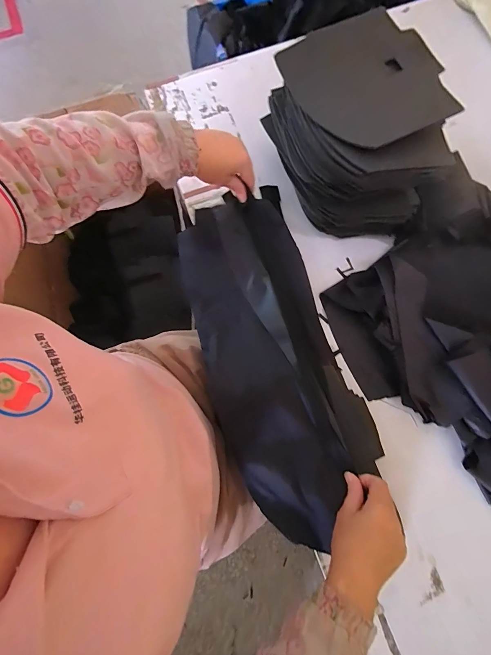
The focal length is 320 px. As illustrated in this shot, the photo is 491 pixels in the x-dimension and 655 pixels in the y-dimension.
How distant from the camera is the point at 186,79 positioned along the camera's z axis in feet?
2.13

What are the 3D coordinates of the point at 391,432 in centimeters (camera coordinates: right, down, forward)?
(22.7, 16.3, 50.0)

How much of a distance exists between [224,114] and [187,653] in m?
1.56

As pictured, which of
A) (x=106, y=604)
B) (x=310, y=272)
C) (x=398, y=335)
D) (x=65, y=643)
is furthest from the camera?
(x=310, y=272)

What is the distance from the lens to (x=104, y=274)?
1.06m

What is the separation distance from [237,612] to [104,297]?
114.4 cm

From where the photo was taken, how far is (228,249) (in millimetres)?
561

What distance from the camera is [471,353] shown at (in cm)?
45.5

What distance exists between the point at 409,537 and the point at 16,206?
2.084 ft

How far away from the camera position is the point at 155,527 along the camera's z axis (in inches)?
10.63

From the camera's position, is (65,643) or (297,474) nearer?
(65,643)

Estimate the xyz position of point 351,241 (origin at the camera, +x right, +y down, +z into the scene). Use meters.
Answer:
(0.185, -0.151, 0.563)

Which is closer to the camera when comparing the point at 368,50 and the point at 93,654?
the point at 93,654

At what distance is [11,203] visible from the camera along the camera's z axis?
28.3 centimetres

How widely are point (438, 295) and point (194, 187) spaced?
45.8 cm

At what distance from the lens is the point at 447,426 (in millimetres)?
475

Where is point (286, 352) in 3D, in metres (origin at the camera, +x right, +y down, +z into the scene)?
(0.064, 0.039, 0.502)

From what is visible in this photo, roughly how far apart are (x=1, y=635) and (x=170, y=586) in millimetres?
138

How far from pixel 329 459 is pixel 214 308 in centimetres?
29.1

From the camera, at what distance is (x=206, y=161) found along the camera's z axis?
1.362ft

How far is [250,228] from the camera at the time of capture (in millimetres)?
561

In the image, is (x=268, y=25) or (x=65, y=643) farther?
(x=268, y=25)

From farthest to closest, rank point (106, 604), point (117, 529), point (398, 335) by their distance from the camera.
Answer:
point (398, 335) → point (117, 529) → point (106, 604)
